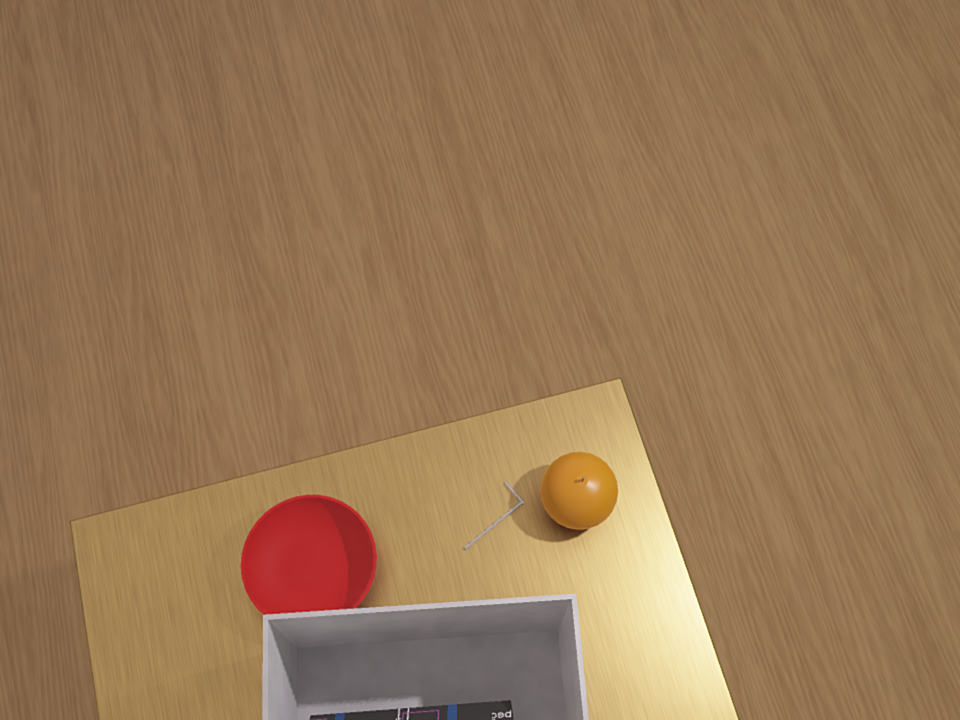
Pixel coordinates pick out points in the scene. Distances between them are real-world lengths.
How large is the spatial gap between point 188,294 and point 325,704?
4.380 feet

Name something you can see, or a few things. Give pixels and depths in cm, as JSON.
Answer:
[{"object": "bowl", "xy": [308, 557], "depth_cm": 112.9}]

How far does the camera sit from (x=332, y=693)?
108.2 centimetres

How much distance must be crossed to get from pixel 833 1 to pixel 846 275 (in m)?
0.68

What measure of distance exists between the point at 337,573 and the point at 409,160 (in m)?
1.40

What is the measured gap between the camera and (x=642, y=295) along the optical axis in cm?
226.2

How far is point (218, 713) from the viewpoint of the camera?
1077 millimetres

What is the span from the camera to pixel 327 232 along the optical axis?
2311mm

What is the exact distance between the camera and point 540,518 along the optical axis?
1.15 metres

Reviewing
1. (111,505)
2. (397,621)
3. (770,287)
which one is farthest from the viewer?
(770,287)

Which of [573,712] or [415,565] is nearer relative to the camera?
[573,712]

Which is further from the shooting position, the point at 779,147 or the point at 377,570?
the point at 779,147

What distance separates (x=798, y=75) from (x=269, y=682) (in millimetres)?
1958

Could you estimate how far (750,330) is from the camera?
223.5cm

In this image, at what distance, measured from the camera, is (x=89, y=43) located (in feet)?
8.14

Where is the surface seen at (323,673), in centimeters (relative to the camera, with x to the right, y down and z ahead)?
(-14.9, 29.9, 108.9)

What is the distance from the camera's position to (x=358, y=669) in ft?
3.58

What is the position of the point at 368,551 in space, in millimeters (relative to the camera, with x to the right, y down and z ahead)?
(-109, 187, 1116)
